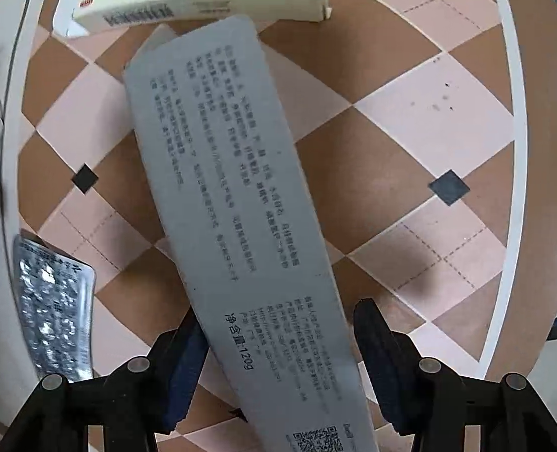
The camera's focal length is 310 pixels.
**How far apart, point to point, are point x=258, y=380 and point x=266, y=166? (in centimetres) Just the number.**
6.6

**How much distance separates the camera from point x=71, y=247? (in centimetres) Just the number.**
13.2

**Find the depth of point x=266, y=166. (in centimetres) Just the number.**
7.9

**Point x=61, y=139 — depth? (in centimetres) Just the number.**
12.3

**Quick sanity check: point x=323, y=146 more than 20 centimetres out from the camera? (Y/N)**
N

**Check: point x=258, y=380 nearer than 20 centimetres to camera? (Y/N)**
Y

